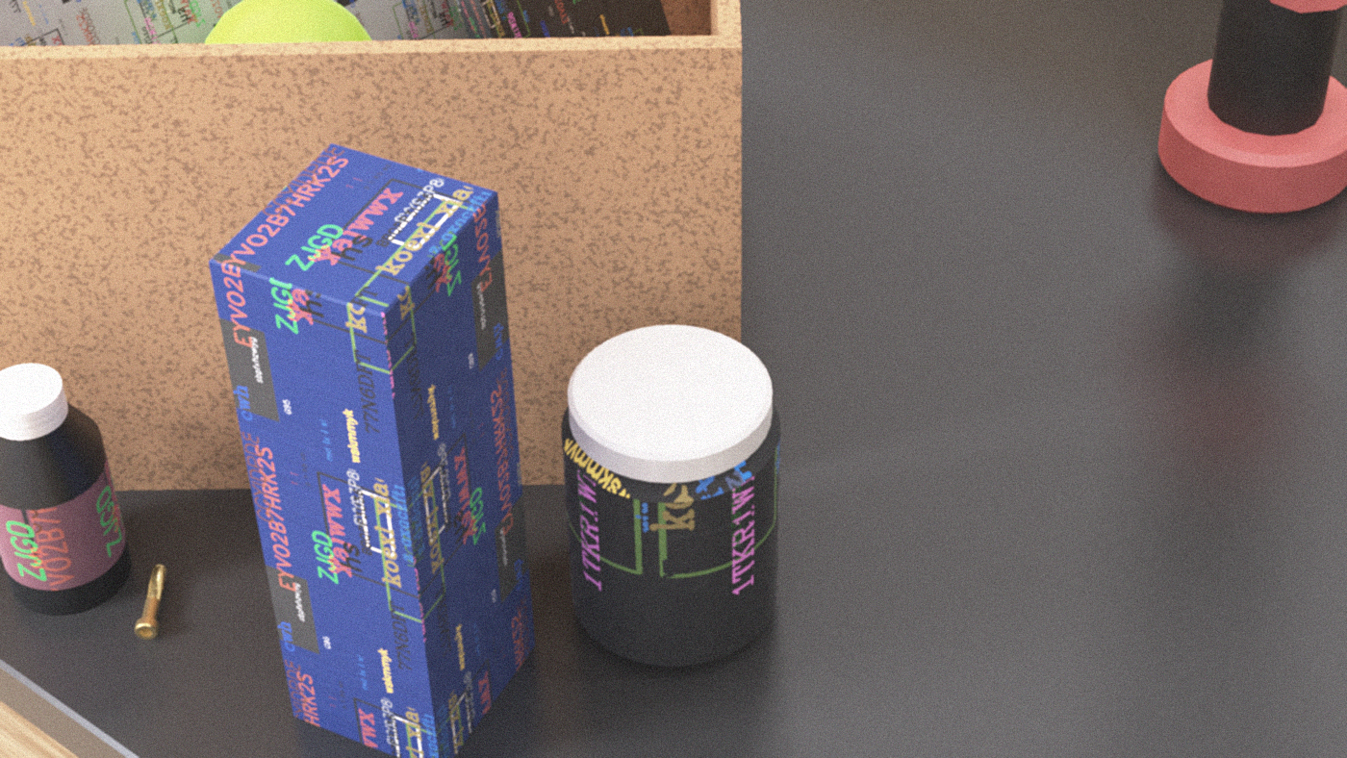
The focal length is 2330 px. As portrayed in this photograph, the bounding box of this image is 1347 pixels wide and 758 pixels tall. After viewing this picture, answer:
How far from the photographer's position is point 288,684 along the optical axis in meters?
0.892

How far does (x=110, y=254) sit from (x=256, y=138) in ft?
0.278

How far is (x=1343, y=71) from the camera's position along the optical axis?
122.9cm

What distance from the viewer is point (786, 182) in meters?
1.164

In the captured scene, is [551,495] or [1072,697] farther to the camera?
[551,495]

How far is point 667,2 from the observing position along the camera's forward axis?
3.881 feet

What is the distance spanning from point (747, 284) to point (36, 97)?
1.193ft

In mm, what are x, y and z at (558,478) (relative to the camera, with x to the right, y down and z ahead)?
(-49, 43, 999)

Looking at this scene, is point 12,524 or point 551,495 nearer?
point 12,524

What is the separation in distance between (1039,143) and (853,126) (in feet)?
0.311

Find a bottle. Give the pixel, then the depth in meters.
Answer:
(56,499), 0.908 meters

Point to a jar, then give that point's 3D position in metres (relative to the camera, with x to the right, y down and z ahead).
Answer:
(672, 494), at (-0.001, 0.043, 0.855)

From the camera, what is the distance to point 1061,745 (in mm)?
888

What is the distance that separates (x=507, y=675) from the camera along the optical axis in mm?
913

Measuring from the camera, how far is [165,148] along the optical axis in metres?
0.886

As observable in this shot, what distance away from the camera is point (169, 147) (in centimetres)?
88.5

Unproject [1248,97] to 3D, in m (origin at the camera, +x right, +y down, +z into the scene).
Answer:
(0.275, -0.135, 1.117)

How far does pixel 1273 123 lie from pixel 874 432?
267 millimetres

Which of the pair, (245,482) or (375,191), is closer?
(375,191)
